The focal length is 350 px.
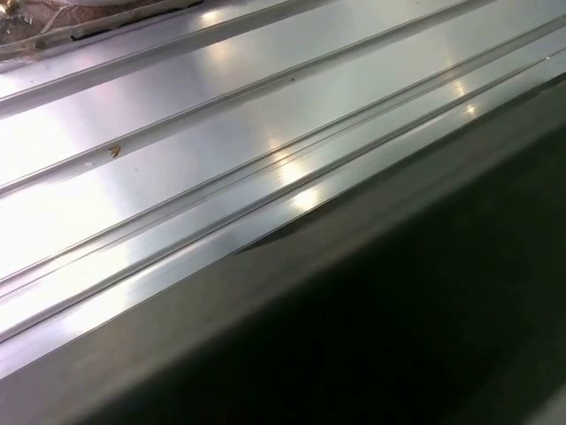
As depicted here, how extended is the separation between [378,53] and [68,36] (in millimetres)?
183

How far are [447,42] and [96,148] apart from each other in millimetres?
241

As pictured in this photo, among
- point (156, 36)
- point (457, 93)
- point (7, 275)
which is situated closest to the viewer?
point (7, 275)

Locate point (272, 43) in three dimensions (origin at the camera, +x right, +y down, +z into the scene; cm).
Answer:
(-0.6, -10.5, 21.2)

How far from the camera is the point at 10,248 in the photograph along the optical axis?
16.9cm

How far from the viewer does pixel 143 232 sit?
0.189 m

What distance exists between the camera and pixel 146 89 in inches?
7.47

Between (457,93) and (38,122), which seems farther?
(457,93)

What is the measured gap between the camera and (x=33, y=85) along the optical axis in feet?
0.576

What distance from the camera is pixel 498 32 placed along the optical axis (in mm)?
261

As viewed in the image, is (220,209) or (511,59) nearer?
(220,209)

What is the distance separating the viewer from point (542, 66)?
0.883 ft

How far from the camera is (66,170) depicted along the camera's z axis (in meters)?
0.177

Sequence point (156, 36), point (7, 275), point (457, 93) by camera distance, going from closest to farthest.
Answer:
point (7, 275) < point (156, 36) < point (457, 93)

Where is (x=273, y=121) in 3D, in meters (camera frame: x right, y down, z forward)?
(-0.006, -0.057, 0.210)

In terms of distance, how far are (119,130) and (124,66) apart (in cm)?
3.6

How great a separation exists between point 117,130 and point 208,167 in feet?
0.166

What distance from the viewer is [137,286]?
0.605 ft

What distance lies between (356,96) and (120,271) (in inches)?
6.95

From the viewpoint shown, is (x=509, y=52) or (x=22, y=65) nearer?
(x=22, y=65)

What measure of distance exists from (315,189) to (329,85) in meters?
0.068

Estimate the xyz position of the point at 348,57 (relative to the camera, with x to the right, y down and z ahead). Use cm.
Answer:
(4.2, -10.3, 22.6)

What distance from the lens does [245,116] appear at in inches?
8.05
